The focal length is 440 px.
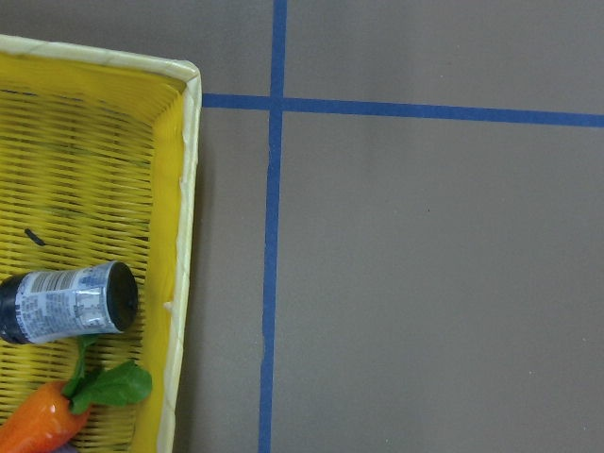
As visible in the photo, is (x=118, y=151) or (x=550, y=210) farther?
(x=550, y=210)

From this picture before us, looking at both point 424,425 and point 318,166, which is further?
point 424,425

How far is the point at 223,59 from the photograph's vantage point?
32.3 centimetres

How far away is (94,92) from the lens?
0.935 ft

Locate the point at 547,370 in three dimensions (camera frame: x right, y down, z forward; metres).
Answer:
(0.210, 0.125, 0.371)

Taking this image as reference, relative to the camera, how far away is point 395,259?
0.35 metres

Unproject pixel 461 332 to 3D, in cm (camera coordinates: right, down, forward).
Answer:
(13.3, 9.0, 36.2)

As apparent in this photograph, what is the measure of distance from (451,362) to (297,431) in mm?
139

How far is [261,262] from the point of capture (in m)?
0.34

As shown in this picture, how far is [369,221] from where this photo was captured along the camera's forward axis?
346mm

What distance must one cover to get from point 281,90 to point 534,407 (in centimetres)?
34.0

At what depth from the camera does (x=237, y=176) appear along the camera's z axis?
1.087ft

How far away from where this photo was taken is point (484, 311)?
0.36 metres

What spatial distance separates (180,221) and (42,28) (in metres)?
0.19

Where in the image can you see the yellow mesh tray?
(179, 236)

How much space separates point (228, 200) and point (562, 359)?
0.31m

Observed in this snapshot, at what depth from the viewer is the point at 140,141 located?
0.31 meters
